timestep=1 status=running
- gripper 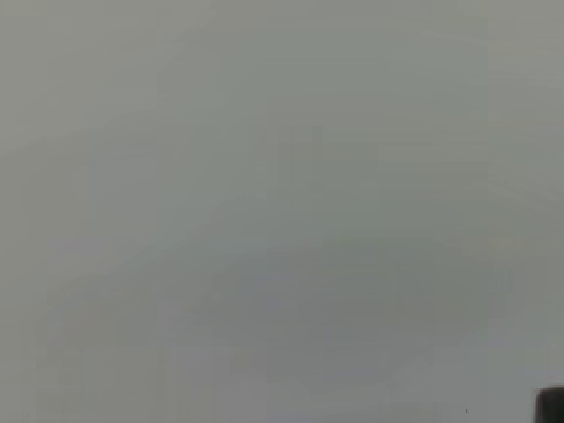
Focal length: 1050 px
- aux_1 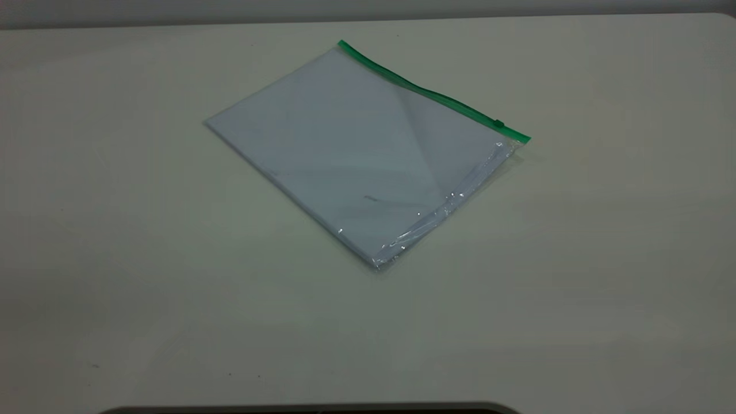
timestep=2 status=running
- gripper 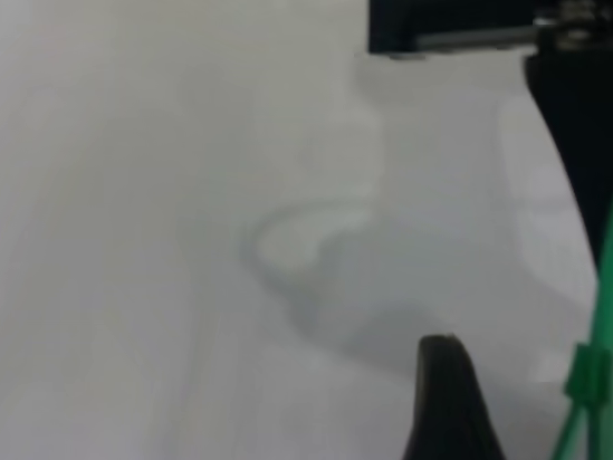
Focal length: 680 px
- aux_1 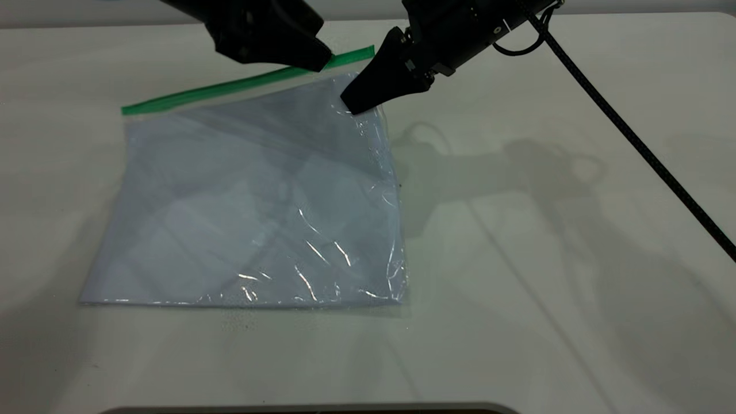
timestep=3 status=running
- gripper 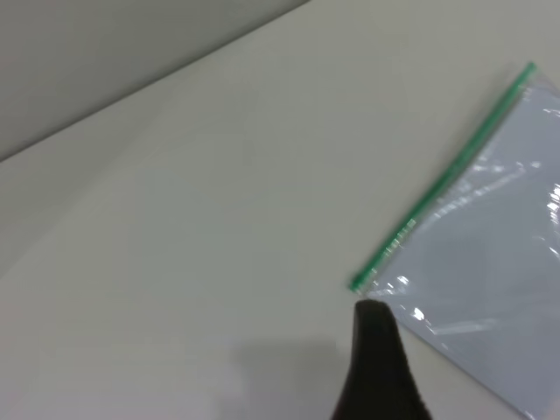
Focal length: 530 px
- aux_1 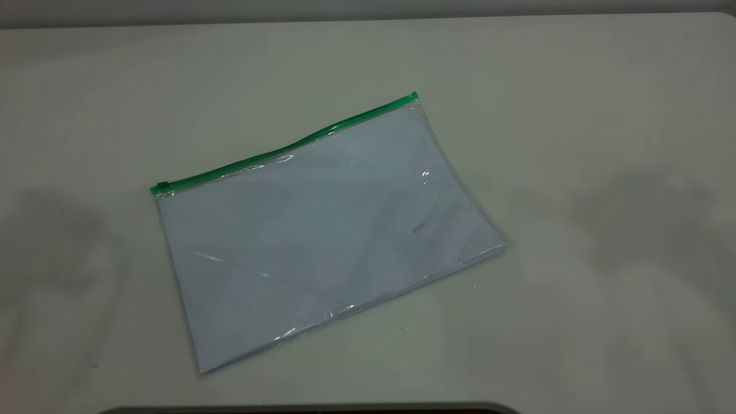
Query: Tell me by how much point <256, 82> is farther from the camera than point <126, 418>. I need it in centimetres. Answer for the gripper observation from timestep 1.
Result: Compared with point <126, 418>, point <256, 82> is farther from the lens by 7.3 centimetres.
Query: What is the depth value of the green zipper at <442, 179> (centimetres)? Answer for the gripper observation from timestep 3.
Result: The camera sees the green zipper at <442, 179> at a depth of 61.2 centimetres.
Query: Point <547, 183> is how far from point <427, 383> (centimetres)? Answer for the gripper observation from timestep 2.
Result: The distance separating point <427, 383> and point <547, 183> is roughly 26.3 centimetres.
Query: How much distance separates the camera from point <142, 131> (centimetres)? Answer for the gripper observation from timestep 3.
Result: The camera is separated from point <142, 131> by 65.7 centimetres.
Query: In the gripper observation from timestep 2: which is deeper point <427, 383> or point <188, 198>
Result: Comparing point <427, 383> with point <188, 198>, the object at greater depth is point <188, 198>.
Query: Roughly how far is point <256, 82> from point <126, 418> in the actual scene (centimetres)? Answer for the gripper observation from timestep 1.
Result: The direct distance between point <256, 82> and point <126, 418> works out to 18.5 centimetres.
